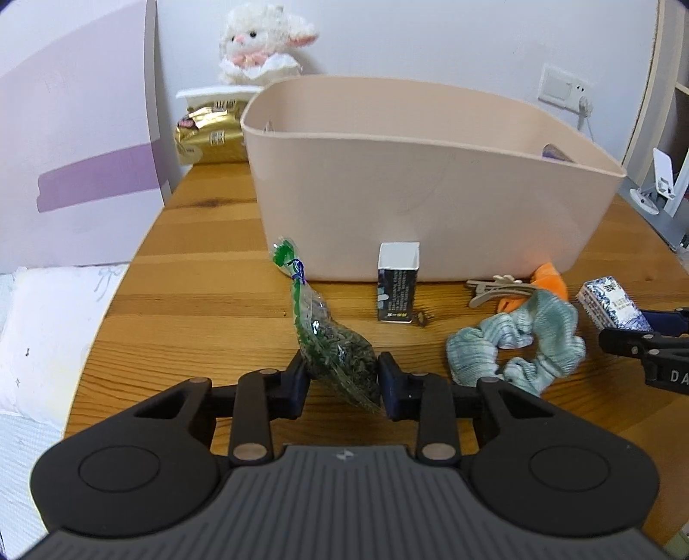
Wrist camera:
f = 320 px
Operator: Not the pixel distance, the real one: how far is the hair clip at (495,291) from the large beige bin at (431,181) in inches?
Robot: 4 inches.
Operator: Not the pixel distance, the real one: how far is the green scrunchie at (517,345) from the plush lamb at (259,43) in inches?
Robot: 19 inches.
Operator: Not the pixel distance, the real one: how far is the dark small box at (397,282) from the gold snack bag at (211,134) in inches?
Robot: 13 inches.
